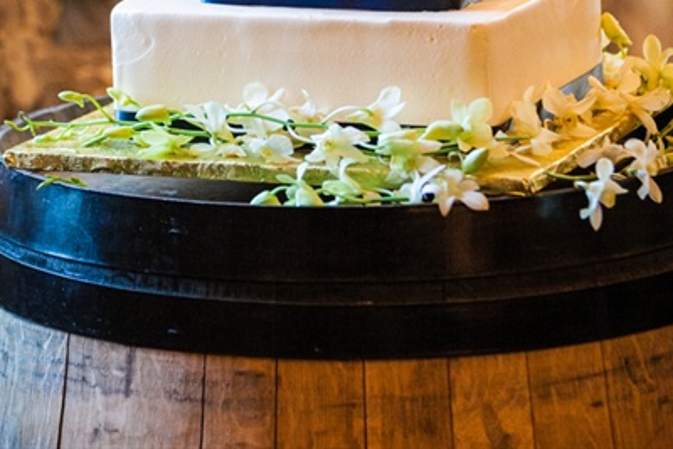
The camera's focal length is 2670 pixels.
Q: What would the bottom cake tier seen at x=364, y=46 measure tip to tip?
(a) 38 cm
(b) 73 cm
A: (a)
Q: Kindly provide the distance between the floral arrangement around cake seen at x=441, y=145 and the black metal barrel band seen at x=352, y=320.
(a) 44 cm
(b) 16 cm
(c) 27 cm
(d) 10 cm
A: (b)
